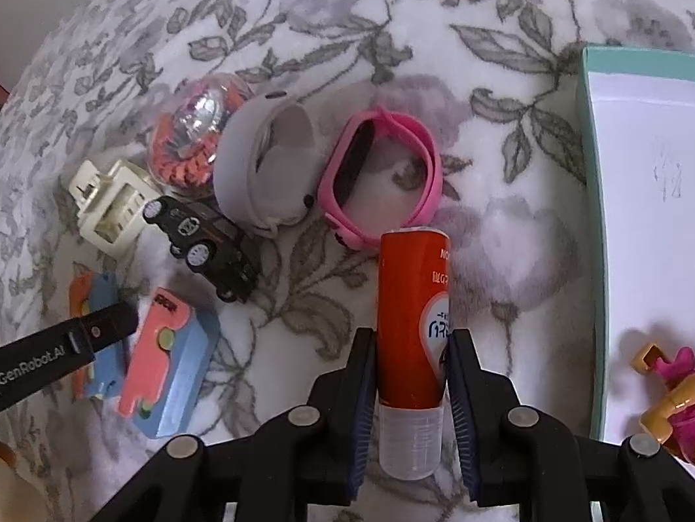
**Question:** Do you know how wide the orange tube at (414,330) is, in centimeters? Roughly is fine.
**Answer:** 2

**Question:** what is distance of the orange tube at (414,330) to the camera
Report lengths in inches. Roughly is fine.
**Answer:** 4

